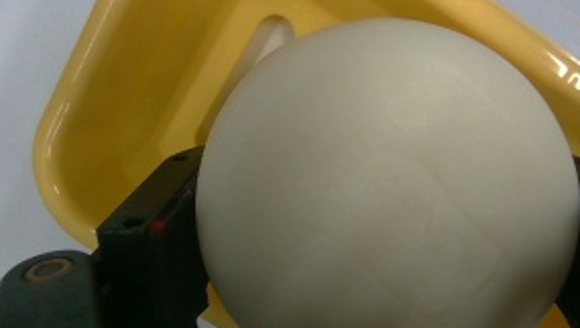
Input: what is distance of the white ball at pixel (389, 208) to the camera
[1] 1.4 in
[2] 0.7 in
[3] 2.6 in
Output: 3
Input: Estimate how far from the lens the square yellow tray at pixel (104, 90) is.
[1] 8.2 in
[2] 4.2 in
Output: 2
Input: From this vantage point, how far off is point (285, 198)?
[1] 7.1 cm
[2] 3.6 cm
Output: 1
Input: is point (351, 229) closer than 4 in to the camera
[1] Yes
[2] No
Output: 1
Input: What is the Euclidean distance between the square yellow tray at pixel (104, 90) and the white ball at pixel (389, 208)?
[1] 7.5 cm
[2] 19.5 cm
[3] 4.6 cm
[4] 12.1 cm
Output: 1
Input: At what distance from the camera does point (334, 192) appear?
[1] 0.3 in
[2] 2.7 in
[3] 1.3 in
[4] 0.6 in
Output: 2
